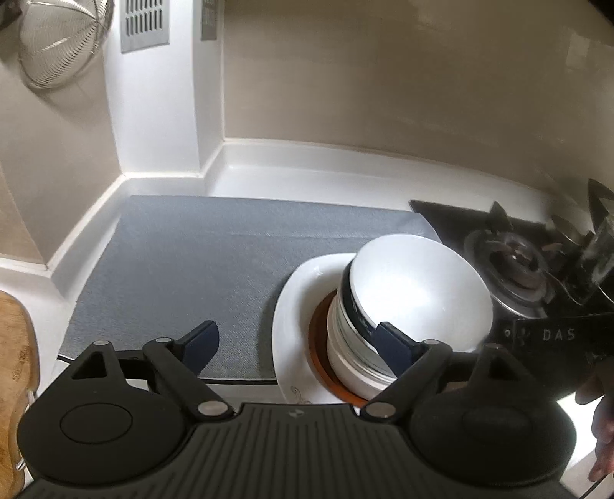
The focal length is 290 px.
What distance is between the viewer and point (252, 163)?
0.52 m

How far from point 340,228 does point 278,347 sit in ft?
0.66

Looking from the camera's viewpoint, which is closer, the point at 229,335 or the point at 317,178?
the point at 229,335

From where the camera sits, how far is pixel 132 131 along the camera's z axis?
0.33m

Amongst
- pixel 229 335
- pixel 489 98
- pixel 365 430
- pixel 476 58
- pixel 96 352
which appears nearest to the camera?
pixel 365 430

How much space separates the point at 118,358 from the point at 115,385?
2.4 centimetres

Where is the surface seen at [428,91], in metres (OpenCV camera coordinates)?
(0.232, -0.306, 0.422)

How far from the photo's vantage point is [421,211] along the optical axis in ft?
1.50

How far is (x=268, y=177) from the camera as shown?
0.49m

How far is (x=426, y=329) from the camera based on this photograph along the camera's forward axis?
0.17 meters

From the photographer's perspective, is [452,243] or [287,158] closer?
[452,243]

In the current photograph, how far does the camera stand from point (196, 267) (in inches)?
12.57

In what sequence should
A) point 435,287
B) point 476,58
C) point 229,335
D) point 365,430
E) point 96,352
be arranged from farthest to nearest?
point 476,58, point 229,335, point 435,287, point 96,352, point 365,430

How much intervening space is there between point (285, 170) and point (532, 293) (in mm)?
466

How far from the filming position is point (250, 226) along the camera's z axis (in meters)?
0.38

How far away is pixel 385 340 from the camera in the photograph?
4.69 inches

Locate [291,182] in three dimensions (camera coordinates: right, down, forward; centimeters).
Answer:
(-1.7, -13.2, 48.5)

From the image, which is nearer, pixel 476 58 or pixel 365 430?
pixel 365 430

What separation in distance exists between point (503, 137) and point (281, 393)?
63.6 centimetres

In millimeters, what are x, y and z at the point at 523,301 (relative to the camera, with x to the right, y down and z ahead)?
(310, 60, 307)

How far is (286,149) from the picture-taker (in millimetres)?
500

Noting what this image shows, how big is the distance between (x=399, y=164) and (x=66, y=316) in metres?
0.59

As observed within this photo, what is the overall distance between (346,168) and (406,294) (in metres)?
0.40
